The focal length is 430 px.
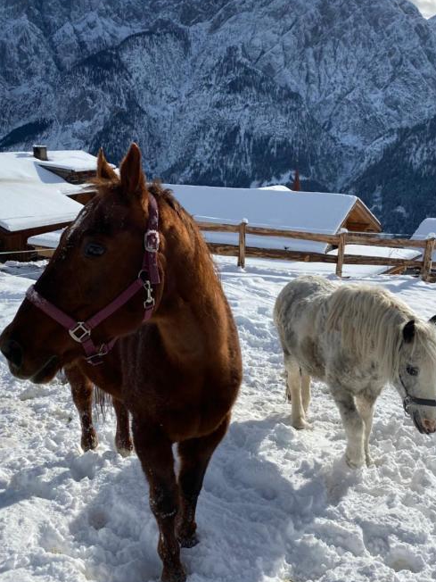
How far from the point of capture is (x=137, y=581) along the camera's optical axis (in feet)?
8.28

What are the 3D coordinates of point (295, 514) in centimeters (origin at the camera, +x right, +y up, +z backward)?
(54, -152, -307)

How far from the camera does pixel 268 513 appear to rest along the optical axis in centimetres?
306

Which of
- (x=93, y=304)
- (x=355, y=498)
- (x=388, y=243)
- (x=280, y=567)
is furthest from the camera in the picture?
(x=388, y=243)

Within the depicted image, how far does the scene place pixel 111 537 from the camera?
279 centimetres

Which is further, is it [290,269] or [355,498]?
[290,269]

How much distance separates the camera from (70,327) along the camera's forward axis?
1665 millimetres

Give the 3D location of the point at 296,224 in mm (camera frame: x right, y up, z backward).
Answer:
(4123, 3513, -22004)

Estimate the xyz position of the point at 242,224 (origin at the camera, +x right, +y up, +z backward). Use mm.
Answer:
(632, 1748, -10977)

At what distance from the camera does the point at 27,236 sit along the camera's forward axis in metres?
18.1

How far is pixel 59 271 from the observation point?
5.51ft

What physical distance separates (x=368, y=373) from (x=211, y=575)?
1.74 meters

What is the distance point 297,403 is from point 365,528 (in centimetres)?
133

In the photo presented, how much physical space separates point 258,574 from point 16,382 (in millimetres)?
3504

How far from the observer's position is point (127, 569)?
256 centimetres

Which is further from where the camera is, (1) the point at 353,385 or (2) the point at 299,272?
(2) the point at 299,272

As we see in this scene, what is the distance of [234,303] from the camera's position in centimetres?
755

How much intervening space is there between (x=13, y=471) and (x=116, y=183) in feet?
8.81

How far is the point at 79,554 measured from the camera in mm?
2644

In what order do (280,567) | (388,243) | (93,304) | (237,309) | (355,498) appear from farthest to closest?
1. (388,243)
2. (237,309)
3. (355,498)
4. (280,567)
5. (93,304)

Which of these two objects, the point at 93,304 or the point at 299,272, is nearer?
the point at 93,304

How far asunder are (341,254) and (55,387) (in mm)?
8151

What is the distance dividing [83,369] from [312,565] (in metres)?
1.90
